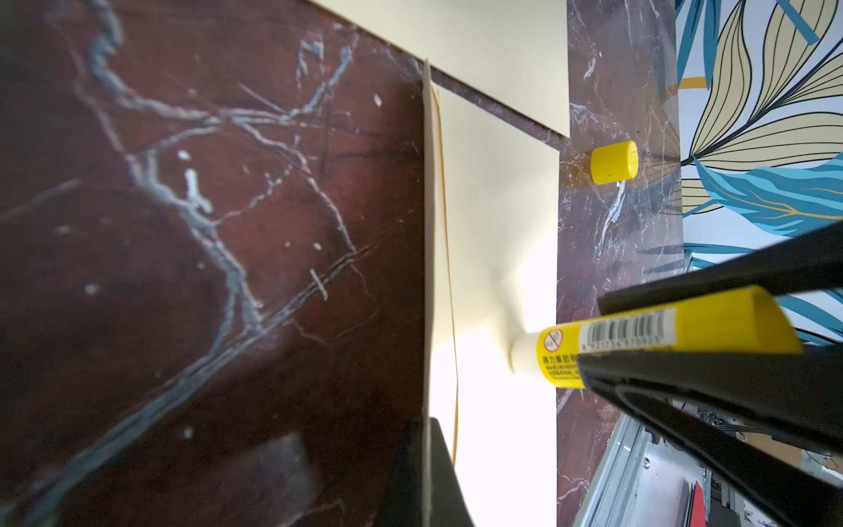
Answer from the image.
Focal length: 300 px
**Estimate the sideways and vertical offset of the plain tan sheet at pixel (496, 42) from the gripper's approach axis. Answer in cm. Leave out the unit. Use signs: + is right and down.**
[+3.6, -11.2]

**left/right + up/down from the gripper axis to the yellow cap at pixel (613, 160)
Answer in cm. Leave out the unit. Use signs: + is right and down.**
[+13.9, -5.4]

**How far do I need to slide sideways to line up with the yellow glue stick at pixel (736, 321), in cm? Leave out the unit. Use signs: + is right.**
+8.2

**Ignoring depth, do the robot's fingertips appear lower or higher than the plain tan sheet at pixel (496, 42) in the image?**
lower

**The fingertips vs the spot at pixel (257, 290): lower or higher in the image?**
lower

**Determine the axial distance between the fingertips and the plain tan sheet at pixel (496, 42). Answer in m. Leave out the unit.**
0.106

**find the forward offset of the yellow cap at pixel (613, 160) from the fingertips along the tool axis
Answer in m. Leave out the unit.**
0.159

